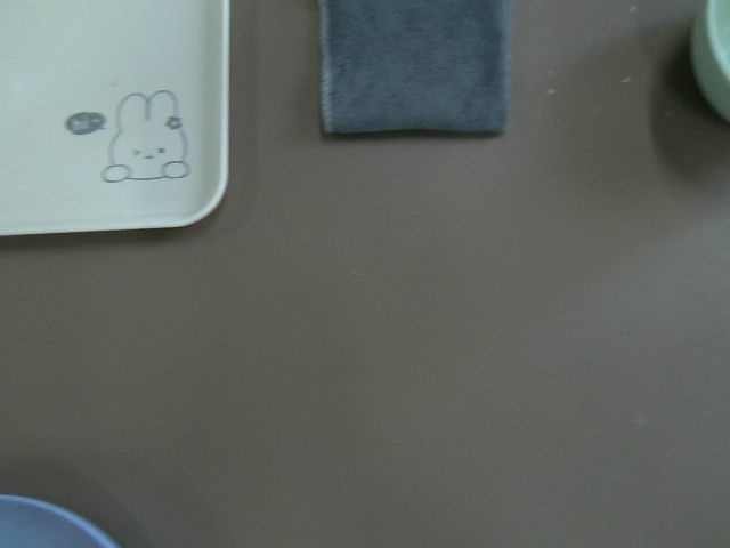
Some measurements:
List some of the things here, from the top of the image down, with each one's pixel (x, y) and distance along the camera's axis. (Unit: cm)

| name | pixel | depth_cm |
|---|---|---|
| gray cloth | [387, 65] | 34.9 |
| white plastic tray | [114, 113] | 36.6 |

